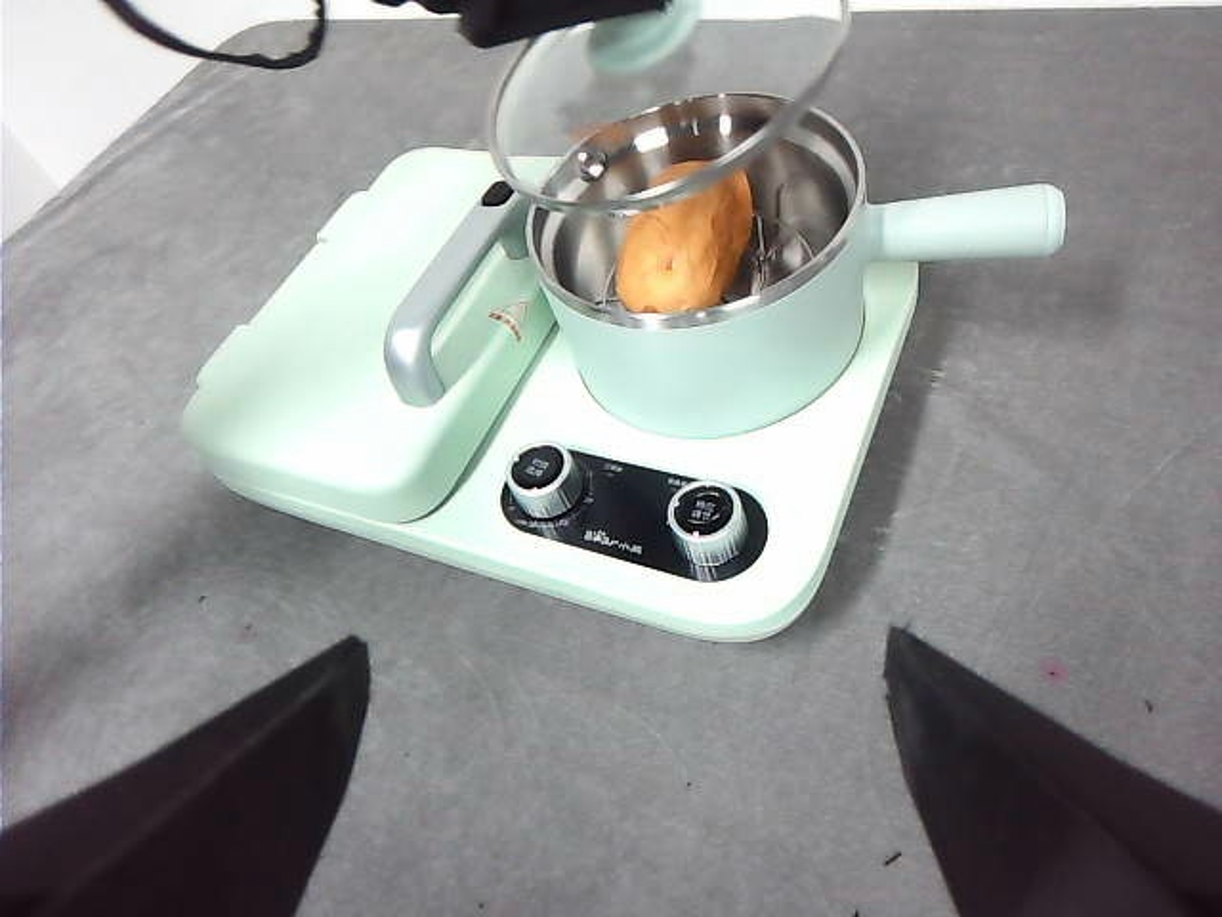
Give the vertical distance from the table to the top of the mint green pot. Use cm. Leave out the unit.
13.9
